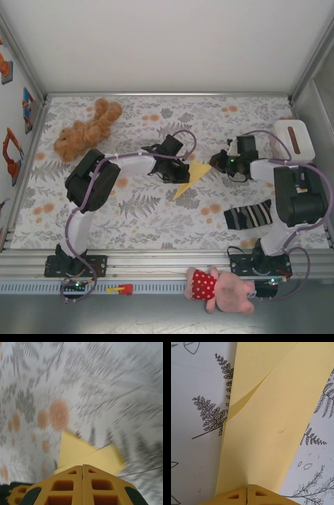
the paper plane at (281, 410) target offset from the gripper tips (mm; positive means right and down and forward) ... (18, -40, 18)
